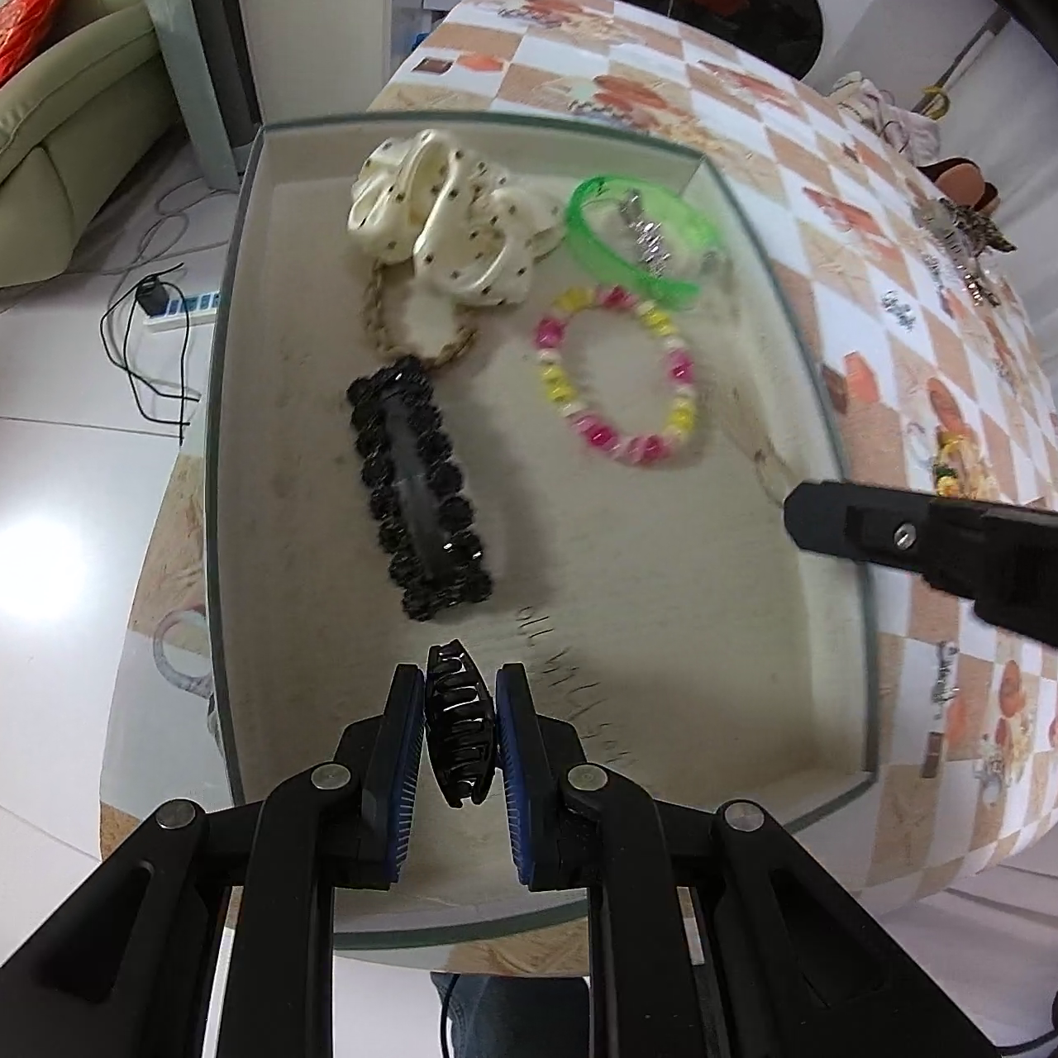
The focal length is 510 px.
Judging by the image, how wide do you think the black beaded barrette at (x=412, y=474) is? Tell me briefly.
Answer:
2.8 cm or so.
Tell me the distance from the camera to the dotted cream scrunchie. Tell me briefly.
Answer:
It's about 12.9 cm away.
